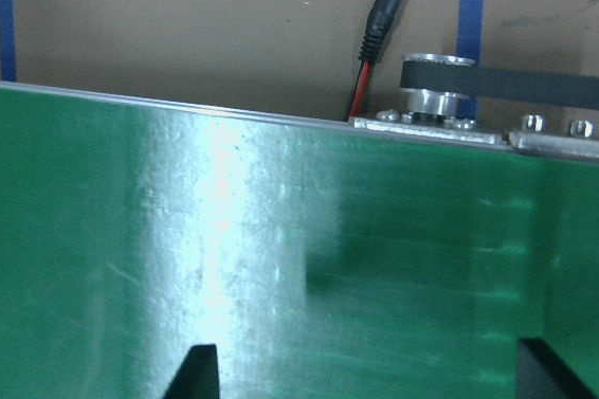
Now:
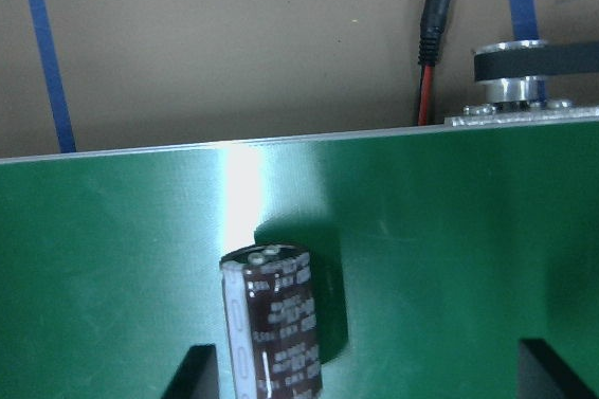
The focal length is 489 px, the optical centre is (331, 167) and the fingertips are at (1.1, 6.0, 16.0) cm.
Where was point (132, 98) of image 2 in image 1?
[79, 38]
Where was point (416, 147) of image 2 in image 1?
[315, 140]
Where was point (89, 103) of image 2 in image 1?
[36, 33]
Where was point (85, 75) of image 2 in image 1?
[36, 5]
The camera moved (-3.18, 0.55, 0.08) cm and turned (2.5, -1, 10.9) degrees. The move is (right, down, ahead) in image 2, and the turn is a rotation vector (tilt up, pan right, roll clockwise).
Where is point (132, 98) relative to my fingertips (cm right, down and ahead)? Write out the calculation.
In image 1: (79, 38)
Lens distortion: small
With the camera's turn undone = (79, 38) rotated by (-2.5, 1, -10.9) degrees = (74, 110)
Disparity in x = 74 - 132 = -58 px
Pixels from centre = 74 - 331 = -257 px
Depth = (focal length * move right - pixels from centre * move ahead) / disparity = (489 * (-3.18) - (-257) * 0.08) / (-58) = (-1555.02 - (-20.56)) / (-58) = -1534.46 / (-58) = 26.5 cm
Right of the camera = (x - centre x) * depth / focal length = (132 - 331) * 26.5 / 489 = -10.8 cm
Down from the camera = (y - centre y) * depth / focal length = (98 - 167) * 26.5 / 489 = -3.7 cm
From the fingertips = (right, down, depth) - fingertips = (-10.8, -3.7, 26.5) - (1.1, 6.0, 16.0) = (-11.9, -9.7, 10.5) cm
Would the fingertips close on that exact spot? no
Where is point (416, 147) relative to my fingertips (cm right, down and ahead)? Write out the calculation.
In image 1: (315, 140)
Lens distortion: small
With the camera's turn undone = (315, 140) rotated by (-2.5, 1, -10.9) degrees = (321, 164)
Disparity in x = 321 - 416 = -95 px
Pixels from centre = 321 - 331 = -10 px
Depth = (focal length * move right - pixels from centre * move ahead) / disparity = (489 * (-3.18) - (-10) * 0.08) / (-95) = (-1555.02 - (-0.8)) / (-95) = -1554.22 / (-95) = 16.4 cm
Right of the camera = (x - centre x) * depth / focal length = (416 - 331) * 16.4 / 489 = 2.9 cm
Down from the camera = (y - centre y) * depth / focal length = (147 - 167) * 16.4 / 489 = -0.7 cm
From the fingertips = (right, down, depth) - fingertips = (2.9, -0.7, 16.4) - (1.1, 6.0, 16.0) = (1.8, -6.7, 0.4) cm
Would the fingertips close on that exact spot? no
